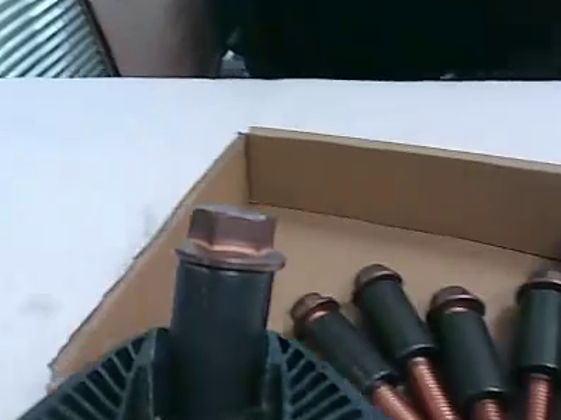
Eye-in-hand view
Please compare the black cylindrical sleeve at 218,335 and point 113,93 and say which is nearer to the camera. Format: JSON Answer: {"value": "black cylindrical sleeve at 218,335"}
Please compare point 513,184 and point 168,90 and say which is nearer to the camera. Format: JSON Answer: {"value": "point 513,184"}
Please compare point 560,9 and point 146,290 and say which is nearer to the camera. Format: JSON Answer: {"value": "point 146,290"}
